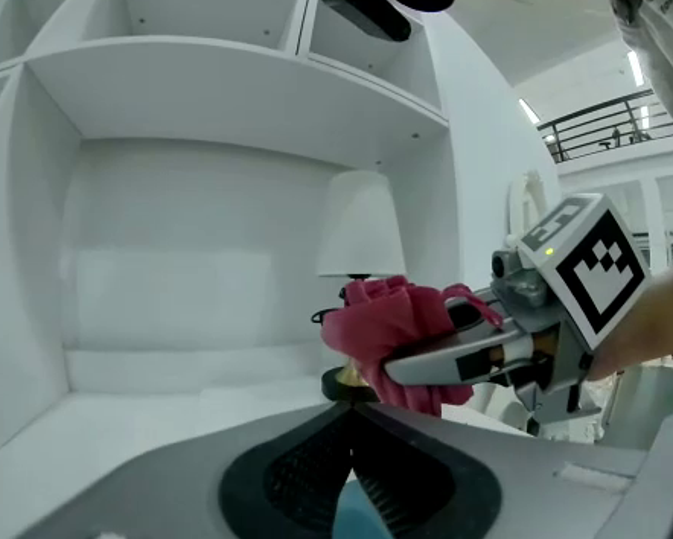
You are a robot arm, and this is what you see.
Compute the norm of the vector from point (268, 104) to point (216, 331). Measure in centimeters. Just the number.
Answer:
41.7
What depth does the camera see the cloth at pixel (395, 335) at in centimeters? Just the number.
Answer:
15.3
depth of point (216, 331) relative to point (395, 239), how much more
Measure in centimeters. Just the number.
Answer:
6.4
Say how far the cloth at pixel (395, 335) is from point (535, 259). Measure in centimeters. Just the number.
Answer:
10.1
For this image, determine the depth of point (229, 416). Measure in centimeters. Just the number.
Answer:
28.7
Say the depth of point (535, 259). Measure in centimeters. Just the number.
Answer:
10.4
